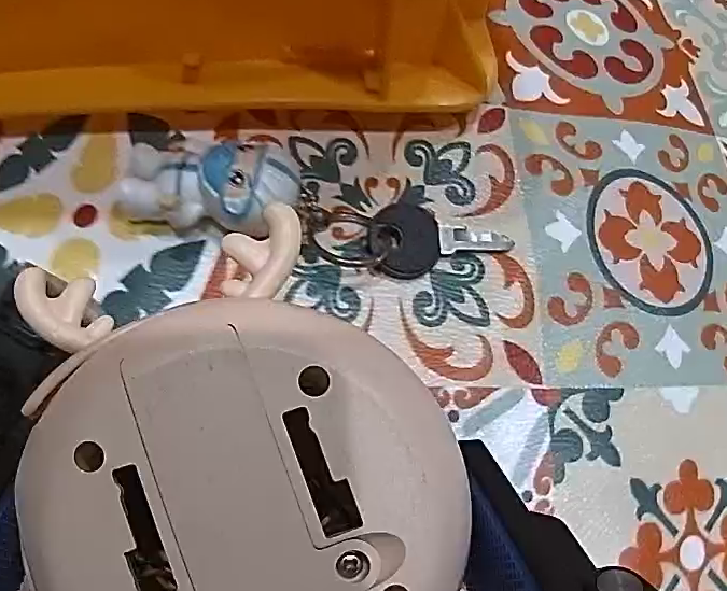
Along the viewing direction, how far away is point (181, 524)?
That's 8.6 cm.
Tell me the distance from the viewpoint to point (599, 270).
Estimated at 20.1 cm.
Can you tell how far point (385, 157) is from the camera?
21.1 cm.
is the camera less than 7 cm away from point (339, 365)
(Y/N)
N.
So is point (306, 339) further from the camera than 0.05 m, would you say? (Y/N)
Y.
